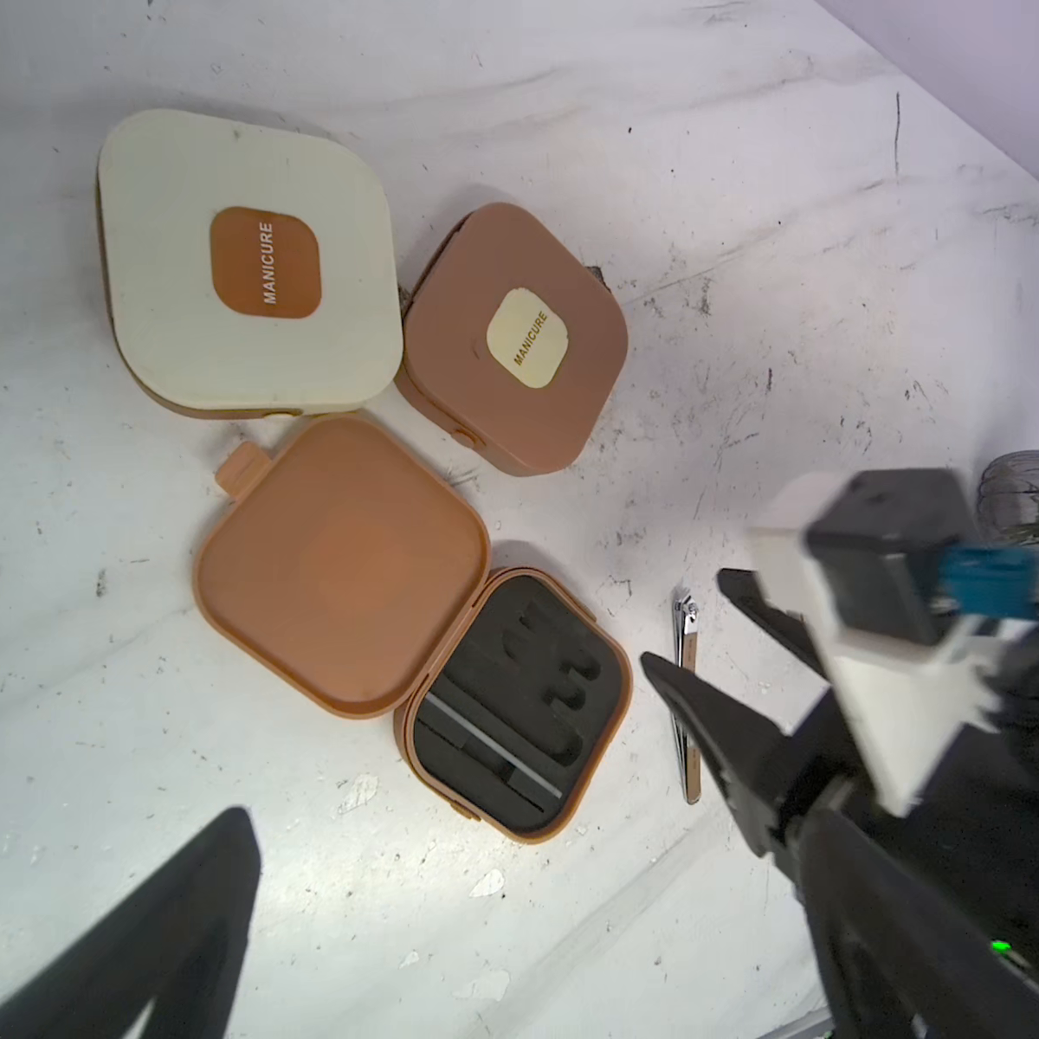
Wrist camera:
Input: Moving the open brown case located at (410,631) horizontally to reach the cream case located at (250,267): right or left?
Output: Left.
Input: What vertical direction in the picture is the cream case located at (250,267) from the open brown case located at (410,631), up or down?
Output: Up.
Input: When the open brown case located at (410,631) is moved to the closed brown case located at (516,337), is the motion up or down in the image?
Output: Up.
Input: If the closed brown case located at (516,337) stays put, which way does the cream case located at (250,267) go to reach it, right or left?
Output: Right.
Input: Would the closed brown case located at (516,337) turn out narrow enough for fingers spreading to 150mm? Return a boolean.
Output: True
